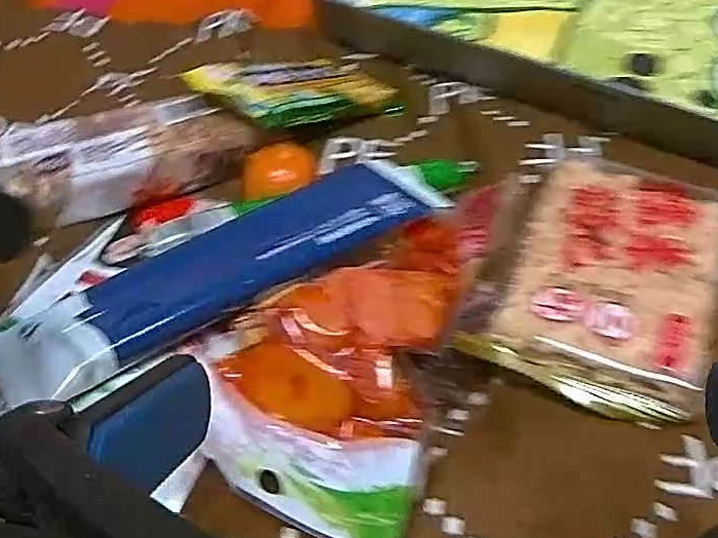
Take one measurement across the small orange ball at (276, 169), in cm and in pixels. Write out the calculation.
Real size ~ 3.3 cm
Edges: (243, 176), (315, 162)
Apparent size = sqrt((315 - 243)**2 + (176 - 162)**2) = 73 px
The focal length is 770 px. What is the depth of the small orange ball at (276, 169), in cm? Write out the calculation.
Depth = focal length * real size / apparent size = 770 * 3.3 / 73 = 34.8 cm
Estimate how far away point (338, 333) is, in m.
0.228
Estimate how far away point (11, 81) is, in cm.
37.2
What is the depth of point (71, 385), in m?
0.212
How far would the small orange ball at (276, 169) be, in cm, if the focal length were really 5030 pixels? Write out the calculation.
Depth = focal length * real size / apparent size = 5030 * 3.3 / 73 = 227.4 cm
